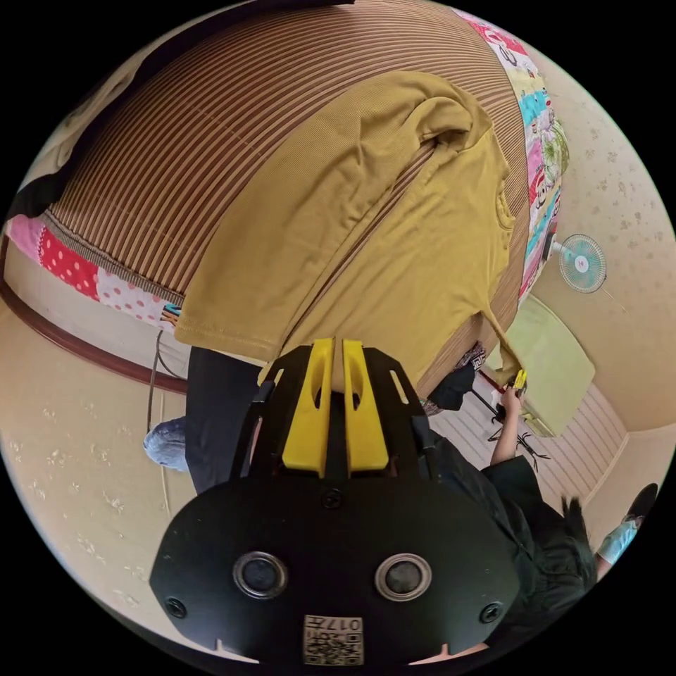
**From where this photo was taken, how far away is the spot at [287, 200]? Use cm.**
It's 15.6 cm away.

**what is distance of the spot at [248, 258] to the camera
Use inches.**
The depth is 6.8 in.

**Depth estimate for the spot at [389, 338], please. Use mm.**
Maybe 354 mm.

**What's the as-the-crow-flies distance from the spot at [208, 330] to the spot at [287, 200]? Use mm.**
Just about 159 mm.

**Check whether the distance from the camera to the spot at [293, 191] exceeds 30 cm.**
nope

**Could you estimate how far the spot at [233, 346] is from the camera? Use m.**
That's 0.216 m.

